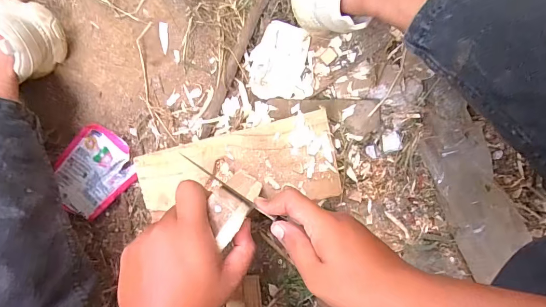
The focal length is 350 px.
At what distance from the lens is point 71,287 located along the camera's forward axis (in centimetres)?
36.9

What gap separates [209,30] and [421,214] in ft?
1.36

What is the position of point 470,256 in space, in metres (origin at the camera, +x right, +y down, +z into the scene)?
(0.285, 0.149, 0.503)

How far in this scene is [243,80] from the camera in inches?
20.66

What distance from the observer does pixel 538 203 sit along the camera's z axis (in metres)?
0.51

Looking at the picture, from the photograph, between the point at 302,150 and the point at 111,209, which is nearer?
the point at 302,150

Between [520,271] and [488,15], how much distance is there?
236mm

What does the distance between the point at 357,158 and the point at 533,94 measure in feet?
0.84

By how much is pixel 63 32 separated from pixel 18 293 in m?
0.33

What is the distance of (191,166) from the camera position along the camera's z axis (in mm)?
461

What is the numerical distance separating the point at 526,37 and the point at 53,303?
1.640 ft

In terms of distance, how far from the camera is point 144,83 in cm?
51.2

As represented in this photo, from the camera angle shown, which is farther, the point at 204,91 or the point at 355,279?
the point at 204,91

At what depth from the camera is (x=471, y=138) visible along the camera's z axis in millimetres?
471

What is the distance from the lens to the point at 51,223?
38.0 cm

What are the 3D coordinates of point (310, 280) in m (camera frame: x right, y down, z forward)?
(0.031, 0.106, 0.290)

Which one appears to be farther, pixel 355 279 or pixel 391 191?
pixel 391 191

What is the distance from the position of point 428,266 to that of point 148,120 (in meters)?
0.47

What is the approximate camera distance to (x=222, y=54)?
20.31 inches

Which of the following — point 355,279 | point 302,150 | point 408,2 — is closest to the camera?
point 355,279

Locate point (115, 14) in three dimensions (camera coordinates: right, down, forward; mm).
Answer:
(-221, -196, 490)

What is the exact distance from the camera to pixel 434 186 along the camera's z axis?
50.6 centimetres

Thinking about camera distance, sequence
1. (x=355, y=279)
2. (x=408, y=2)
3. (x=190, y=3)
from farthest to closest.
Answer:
(x=190, y=3) → (x=408, y=2) → (x=355, y=279)
